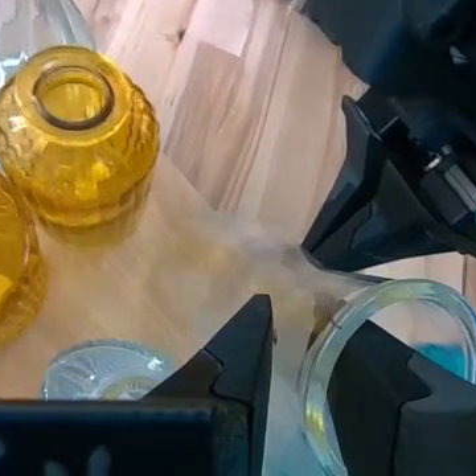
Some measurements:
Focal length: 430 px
### Homework: in the wrist camera image, how far above or below the gripper axis is the amber vase at x=72, y=120? Answer in a sentence.
Nudge it 0.045 metres up.

### Compute the distance along the gripper's forward axis from the finger tips to the amber vase at x=72, y=120. Tell me briefly.
Estimated 0.049 metres.

### In order to align with the amber vase at x=72, y=120, should the arm translate left or right? Tell me briefly.
Should be left.

